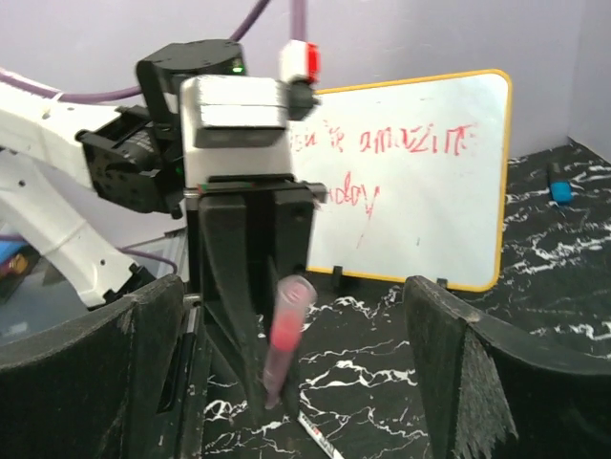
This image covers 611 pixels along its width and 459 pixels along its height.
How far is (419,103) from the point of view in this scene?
21.90 inches

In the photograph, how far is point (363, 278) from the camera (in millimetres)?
628

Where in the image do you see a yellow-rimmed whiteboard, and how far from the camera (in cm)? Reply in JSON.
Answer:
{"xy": [405, 171], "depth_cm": 56.6}

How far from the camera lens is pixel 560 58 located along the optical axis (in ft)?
2.37

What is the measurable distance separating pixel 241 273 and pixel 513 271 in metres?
0.48

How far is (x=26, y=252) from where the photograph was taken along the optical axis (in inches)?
34.96

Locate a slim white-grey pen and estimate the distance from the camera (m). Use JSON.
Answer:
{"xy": [319, 440], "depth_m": 0.447}

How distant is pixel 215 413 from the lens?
0.51 meters

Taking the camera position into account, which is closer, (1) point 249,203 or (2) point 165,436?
(1) point 249,203

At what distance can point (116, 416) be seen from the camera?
0.10 metres

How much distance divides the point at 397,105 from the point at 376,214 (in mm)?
154

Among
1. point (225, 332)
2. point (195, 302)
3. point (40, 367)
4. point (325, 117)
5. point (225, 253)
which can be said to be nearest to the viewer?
point (40, 367)

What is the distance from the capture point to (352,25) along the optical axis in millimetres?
661

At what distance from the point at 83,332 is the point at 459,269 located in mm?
499

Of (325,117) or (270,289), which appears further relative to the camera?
(325,117)

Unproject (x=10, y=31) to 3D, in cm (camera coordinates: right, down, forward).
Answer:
(-44.0, -29.5, 62.2)

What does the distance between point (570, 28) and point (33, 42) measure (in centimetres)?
86.8

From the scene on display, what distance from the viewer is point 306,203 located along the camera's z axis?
0.22m

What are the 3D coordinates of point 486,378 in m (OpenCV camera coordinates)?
(0.035, 0.029, 0.079)
